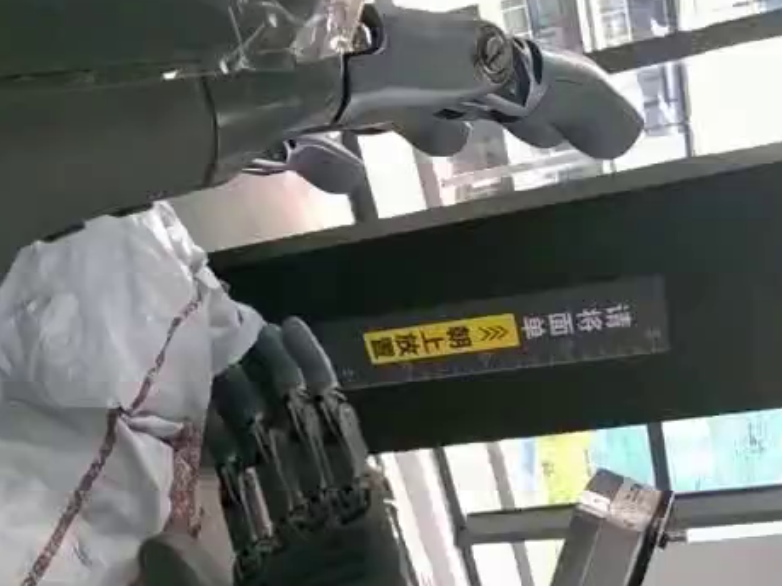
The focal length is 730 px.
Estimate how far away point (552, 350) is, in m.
0.44
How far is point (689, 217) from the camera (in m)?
0.39
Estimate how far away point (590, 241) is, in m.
0.40
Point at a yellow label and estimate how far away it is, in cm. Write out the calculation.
Location: (479, 334)
Opposite edges: (367, 349), (517, 329)
Span in pixels = √((517 - 367)² + (349 - 329)²) = 151 px
True span ≈ 9.6 cm
Distance = focal length × true span / span in pixels = 730 × 9.6 / 151 = 46.4 cm
